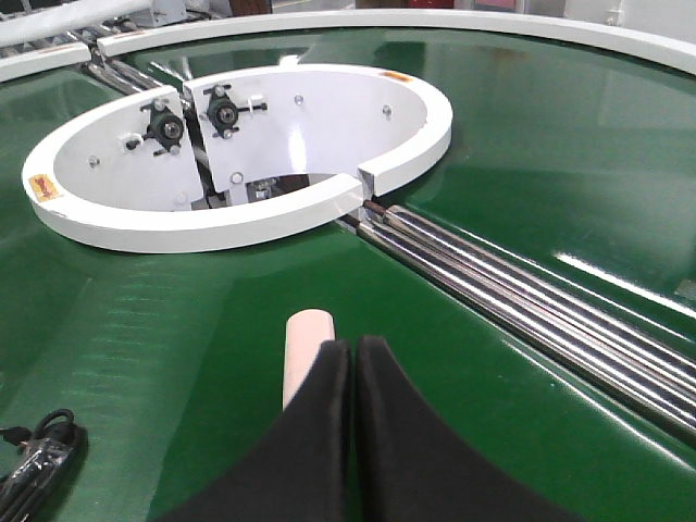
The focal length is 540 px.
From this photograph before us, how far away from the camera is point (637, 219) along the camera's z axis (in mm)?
618

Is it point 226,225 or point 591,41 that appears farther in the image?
point 591,41

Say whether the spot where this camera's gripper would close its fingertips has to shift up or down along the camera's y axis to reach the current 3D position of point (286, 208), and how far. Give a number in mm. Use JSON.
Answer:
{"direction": "up", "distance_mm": 69}

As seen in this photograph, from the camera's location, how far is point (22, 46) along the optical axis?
169.6cm

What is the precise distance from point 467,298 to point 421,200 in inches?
7.90

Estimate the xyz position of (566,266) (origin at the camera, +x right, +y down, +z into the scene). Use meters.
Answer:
(0.224, 0.025, 0.553)

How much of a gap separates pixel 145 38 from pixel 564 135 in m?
1.118

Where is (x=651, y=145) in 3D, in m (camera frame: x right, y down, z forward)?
(0.432, -0.138, 0.770)

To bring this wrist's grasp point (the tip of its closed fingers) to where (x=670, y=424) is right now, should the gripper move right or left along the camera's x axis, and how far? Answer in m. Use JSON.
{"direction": "right", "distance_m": 0.233}

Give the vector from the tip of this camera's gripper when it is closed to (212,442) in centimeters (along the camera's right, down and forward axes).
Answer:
(-10.1, 12.0, 28.4)

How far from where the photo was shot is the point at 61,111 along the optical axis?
1.062 meters

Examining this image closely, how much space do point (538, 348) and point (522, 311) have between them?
41mm

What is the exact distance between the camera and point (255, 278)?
56.6 cm

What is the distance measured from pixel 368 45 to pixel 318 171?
0.423 meters

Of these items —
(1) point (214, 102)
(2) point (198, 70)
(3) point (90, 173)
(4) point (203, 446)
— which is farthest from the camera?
(2) point (198, 70)

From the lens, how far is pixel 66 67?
4.389 feet

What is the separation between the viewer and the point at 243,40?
147.6 centimetres

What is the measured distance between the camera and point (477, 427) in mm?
398

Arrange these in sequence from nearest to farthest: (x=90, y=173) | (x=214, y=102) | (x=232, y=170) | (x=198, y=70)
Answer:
(x=90, y=173) < (x=214, y=102) < (x=232, y=170) < (x=198, y=70)

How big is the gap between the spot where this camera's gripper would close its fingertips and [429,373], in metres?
0.341

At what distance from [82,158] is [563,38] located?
105.3 centimetres

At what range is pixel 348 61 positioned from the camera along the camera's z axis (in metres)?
1.252

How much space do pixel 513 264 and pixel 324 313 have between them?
0.237 m

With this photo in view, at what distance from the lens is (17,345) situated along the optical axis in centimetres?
50.6

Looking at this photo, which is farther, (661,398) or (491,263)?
(491,263)

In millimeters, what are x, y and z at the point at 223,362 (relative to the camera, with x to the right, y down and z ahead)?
(-108, 105, 471)

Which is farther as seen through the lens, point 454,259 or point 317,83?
point 317,83
